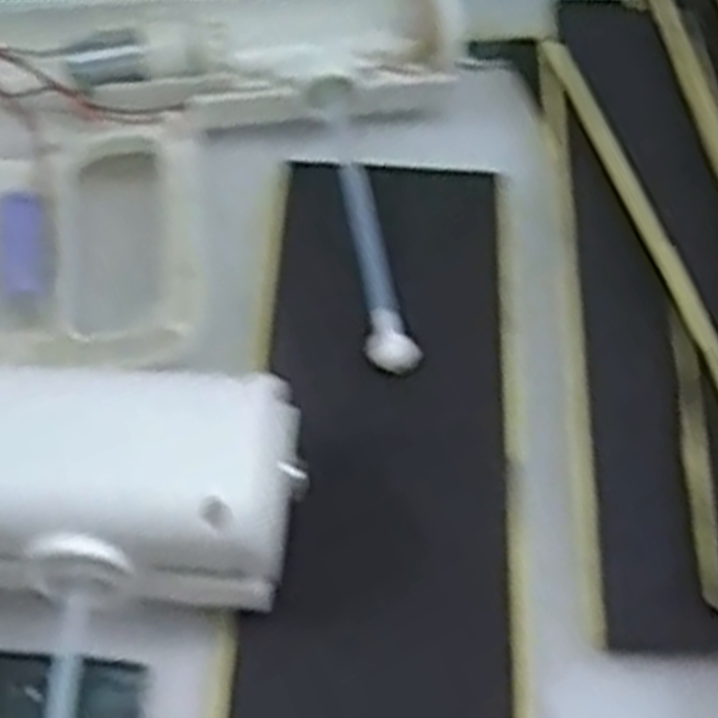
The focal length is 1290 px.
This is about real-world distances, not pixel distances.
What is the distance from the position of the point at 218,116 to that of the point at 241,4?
0.052 metres

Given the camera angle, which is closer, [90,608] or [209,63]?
[90,608]

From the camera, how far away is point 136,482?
0.377m

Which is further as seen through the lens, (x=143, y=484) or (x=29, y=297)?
(x=29, y=297)

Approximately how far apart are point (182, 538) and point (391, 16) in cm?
28.1

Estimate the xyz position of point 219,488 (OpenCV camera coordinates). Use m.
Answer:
(-0.040, 0.037, 0.380)

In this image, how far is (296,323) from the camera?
0.522 metres

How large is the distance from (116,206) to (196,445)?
0.533 ft

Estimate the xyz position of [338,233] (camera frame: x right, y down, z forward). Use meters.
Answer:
(-0.008, -0.052, 0.529)

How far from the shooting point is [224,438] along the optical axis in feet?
1.250

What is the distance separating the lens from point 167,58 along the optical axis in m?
0.531

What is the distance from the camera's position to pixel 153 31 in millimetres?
534

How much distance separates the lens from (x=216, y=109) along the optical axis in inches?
20.96

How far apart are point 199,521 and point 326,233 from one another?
0.595ft

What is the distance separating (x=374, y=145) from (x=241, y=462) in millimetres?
203

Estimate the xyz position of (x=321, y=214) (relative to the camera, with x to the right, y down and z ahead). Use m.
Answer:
(-0.016, -0.060, 0.532)

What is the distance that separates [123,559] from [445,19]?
290 mm

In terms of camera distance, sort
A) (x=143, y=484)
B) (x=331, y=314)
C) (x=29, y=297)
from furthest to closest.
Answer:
(x=331, y=314) > (x=29, y=297) > (x=143, y=484)

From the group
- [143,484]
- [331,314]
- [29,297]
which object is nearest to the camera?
[143,484]

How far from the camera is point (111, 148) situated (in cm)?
52.2

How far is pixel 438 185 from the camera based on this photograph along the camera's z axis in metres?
0.536

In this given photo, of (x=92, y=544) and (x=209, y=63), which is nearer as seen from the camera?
(x=92, y=544)

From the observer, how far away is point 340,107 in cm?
54.2
